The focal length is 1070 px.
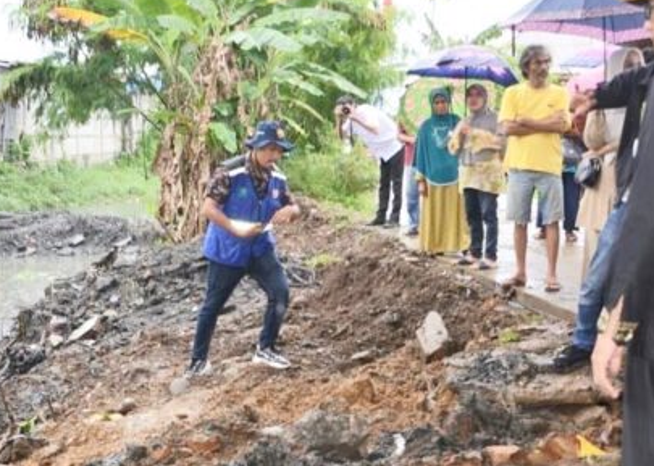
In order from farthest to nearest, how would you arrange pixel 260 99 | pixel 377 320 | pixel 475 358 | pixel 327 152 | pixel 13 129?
pixel 13 129 → pixel 327 152 → pixel 260 99 → pixel 377 320 → pixel 475 358

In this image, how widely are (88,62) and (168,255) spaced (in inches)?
234

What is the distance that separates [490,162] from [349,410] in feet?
10.5

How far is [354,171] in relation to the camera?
63.1 feet

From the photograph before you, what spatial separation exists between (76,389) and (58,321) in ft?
8.66

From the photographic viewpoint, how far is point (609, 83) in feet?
16.1

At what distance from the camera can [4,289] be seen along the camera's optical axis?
16.3 metres

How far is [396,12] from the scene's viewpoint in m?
20.9

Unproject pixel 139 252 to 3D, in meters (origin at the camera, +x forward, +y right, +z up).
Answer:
(14.47, -2.54, -0.26)

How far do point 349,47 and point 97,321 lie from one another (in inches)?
407

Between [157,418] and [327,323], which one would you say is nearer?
[157,418]

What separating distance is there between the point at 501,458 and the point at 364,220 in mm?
9559

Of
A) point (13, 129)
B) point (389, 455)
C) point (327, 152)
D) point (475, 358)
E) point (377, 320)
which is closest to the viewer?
point (389, 455)

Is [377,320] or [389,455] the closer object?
[389,455]

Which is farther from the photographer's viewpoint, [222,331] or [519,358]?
[222,331]

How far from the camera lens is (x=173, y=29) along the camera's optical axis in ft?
42.5

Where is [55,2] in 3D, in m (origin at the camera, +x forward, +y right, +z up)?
(17.27, -4.37, 3.72)

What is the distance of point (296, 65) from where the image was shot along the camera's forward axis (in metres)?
15.9

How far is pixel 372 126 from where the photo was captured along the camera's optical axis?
11.9m

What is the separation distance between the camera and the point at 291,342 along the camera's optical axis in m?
8.54

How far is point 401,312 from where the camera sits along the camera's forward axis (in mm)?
8286

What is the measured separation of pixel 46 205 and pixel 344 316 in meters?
19.7

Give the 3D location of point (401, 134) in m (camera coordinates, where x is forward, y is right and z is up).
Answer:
(12.01, 0.83, 1.10)
